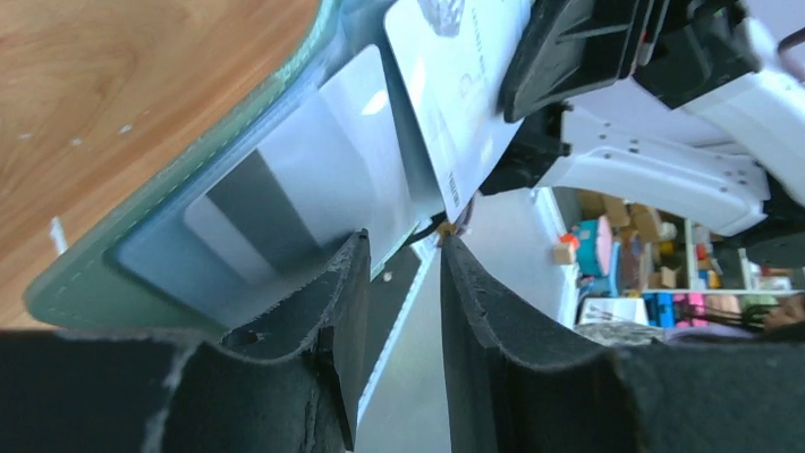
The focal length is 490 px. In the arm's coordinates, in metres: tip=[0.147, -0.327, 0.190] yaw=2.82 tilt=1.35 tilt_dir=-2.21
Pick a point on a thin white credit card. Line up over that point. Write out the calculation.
Thin white credit card: pixel (456, 21)
Where the gripper would land: (117, 276)
Error right in the image ≈ -0.020 m, after correcting for the viewing angle (in raw pixels, the point is right of the landing spot)
Error up in the image ≈ 0.056 m
Image right, in the arm's axes = (cos(yaw), sin(yaw)) = (cos(2.82), sin(2.82)) = (-0.949, 0.316)
Image up, in the arm's axes = (-sin(yaw), cos(yaw)) = (-0.316, -0.949)
Move = error right * image right + error up * image up = -0.020 * (-0.949, 0.316) + 0.056 * (-0.316, -0.949) = (0.001, -0.059) m
New position = tip + move = (0.147, -0.327) + (0.001, -0.059) = (0.148, -0.386) m
Length of the move = sqrt(0.001^2 + (-0.059)^2) = 0.059 m
Lined up before moving (within 0.02 m)? 0.059 >= 0.02, so no
